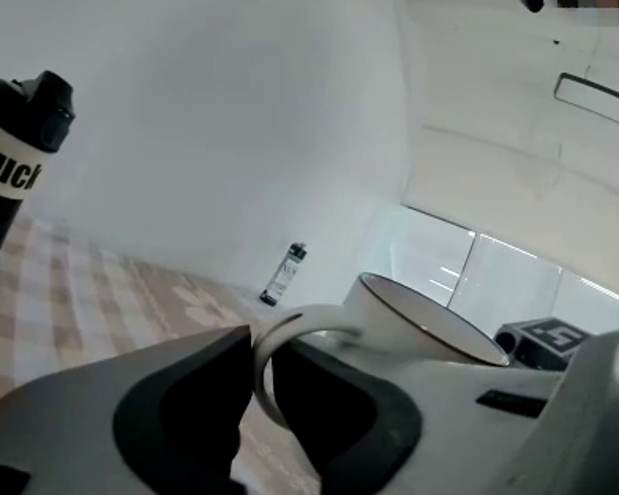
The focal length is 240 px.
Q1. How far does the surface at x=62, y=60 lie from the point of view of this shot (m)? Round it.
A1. Approx. 0.18 m

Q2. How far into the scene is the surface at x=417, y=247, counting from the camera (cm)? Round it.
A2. Approx. 299 cm

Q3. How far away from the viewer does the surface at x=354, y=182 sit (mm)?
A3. Approx. 1376 mm

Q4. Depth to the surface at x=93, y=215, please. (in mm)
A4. Approx. 351 mm

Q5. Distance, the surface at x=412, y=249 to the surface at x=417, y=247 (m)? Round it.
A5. Approx. 0.06 m

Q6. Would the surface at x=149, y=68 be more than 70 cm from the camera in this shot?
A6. Nope

